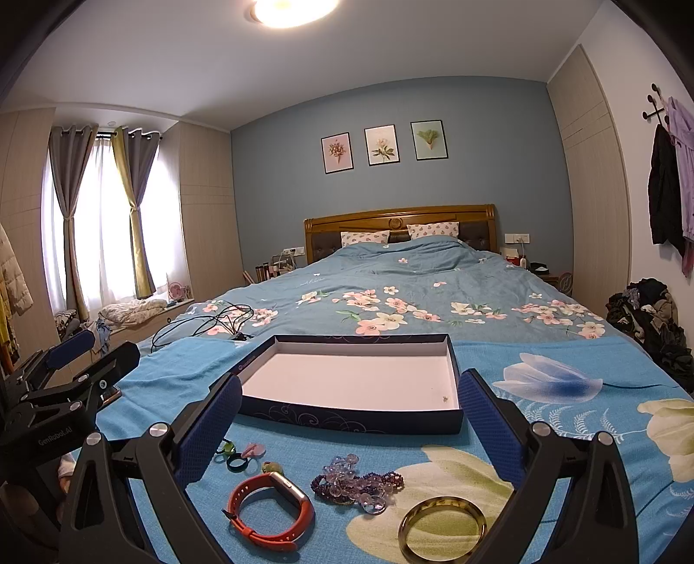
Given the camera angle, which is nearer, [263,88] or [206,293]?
[263,88]

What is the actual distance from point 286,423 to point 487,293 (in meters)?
0.960

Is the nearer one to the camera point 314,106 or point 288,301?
point 288,301

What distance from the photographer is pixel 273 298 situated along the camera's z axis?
4.090 feet

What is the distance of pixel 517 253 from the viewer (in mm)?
2038

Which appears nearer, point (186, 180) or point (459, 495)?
point (459, 495)

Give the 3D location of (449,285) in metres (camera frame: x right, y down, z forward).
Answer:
(0.454, -0.067, 1.146)

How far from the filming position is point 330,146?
7.620 ft

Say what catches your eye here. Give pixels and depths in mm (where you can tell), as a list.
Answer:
- gold bangle [442,527]
- orange watch [268,511]: 155 mm
- purple bead bracelet [358,482]

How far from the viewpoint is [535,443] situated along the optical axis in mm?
54

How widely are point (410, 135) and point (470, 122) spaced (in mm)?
592

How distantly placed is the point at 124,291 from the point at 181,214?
946 millimetres

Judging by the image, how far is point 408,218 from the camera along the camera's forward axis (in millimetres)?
2214

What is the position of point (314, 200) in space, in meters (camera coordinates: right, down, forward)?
(-0.345, -1.006, 2.530)

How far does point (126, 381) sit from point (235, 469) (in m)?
0.317

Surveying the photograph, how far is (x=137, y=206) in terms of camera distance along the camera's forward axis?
6.074 ft

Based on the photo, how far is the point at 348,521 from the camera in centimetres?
14.7

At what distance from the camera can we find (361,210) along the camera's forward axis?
7.915 ft
